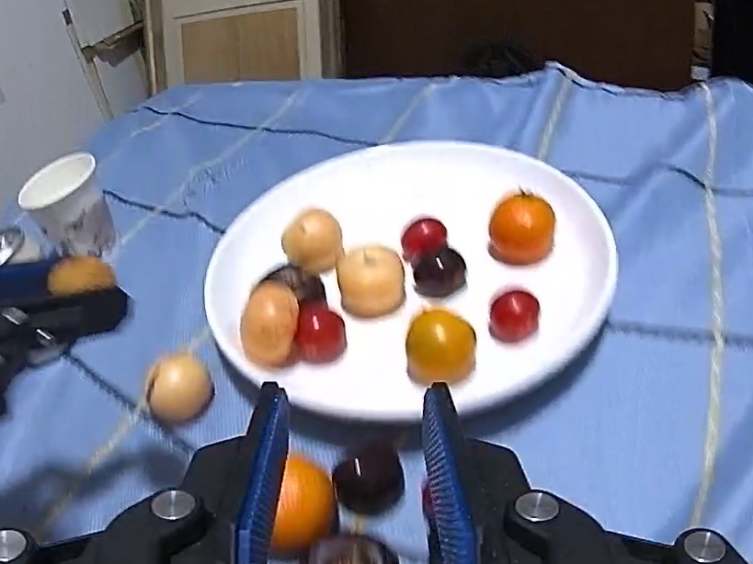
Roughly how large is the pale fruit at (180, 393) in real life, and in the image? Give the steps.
Physical size ≈ 4.0 cm
Edges: (162, 357), (193, 420)
Size in pixels = sqrt((193 - 162)^2 + (420 - 357)^2) = 70 px
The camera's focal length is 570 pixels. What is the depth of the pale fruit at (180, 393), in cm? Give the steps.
Depth = focal length * physical size / size in pixels = 570 * 4.0 / 70 = 32.6 cm
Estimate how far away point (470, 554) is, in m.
0.071
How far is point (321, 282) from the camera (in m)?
0.355
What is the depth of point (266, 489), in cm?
8.8
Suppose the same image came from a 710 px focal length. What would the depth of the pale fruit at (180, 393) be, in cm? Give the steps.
Depth = focal length * physical size / size in pixels = 710 * 4.0 / 70 = 40.6 cm
